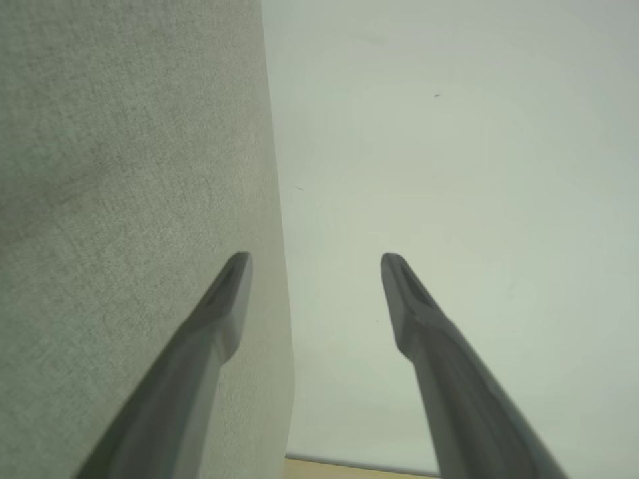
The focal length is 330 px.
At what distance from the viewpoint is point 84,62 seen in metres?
0.118

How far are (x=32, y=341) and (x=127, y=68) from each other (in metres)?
0.118

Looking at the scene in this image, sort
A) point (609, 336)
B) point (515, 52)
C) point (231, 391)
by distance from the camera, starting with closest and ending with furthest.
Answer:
1. point (231, 391)
2. point (515, 52)
3. point (609, 336)

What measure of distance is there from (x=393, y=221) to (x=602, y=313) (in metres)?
0.559

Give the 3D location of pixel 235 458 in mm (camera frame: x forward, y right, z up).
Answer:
(312, -84, -223)

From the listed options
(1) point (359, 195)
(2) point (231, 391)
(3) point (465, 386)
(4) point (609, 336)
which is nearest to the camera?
(3) point (465, 386)

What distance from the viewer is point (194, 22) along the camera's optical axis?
7.56 inches

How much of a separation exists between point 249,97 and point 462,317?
741 millimetres

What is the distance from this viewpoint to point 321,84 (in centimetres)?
56.9

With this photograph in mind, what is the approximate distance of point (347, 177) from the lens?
657mm

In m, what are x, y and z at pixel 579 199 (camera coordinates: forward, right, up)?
(0.627, 0.496, 0.077)

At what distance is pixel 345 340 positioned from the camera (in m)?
0.906

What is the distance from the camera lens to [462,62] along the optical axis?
0.542 m

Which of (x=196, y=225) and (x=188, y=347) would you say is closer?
(x=188, y=347)

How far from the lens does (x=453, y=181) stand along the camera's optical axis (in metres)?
0.644

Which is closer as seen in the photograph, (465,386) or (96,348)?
(465,386)

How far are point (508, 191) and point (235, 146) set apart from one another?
573mm

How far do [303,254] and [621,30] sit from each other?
0.663m

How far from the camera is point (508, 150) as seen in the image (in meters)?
0.603

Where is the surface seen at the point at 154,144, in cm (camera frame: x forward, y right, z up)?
(15.9, -8.2, 4.7)

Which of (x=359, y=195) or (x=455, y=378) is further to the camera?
(x=359, y=195)

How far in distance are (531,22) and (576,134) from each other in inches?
8.08

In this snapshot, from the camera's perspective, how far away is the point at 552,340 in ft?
2.728
